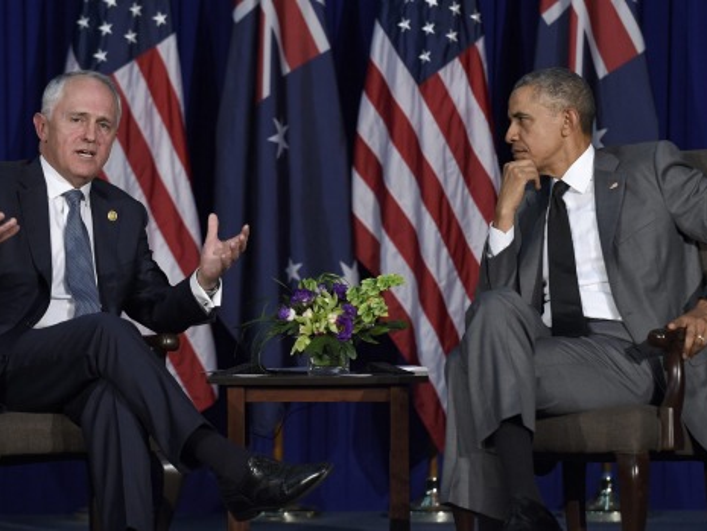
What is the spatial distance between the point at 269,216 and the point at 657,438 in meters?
3.66

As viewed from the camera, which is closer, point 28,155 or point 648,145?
point 648,145

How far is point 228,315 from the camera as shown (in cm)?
1018

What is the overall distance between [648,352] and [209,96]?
4.11 m

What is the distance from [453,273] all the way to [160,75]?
1.34 metres

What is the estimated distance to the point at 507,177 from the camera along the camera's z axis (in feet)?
24.9

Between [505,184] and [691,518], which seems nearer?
[505,184]

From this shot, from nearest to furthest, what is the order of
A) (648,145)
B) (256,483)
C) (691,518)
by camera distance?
1. (256,483)
2. (648,145)
3. (691,518)

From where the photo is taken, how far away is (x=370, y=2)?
10945mm

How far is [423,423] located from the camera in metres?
10.3

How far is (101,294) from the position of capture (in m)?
7.60

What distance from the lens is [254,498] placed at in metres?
6.49

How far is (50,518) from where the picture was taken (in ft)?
34.1

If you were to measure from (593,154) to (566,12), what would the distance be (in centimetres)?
241

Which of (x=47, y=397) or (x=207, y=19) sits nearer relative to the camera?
(x=47, y=397)

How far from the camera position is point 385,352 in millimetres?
10648

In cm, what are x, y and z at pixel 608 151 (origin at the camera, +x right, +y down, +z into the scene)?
(74, -33, 789)

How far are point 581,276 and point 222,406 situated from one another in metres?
3.39

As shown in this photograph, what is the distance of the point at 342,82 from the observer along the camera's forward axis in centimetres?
1091

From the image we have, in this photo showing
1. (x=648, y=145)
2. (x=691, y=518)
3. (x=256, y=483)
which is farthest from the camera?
(x=691, y=518)

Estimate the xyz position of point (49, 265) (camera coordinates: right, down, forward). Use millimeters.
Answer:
(-823, 0, 7385)

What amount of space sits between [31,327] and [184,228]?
2.88 metres

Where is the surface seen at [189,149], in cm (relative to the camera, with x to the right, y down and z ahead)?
(-66, -46, 1089)
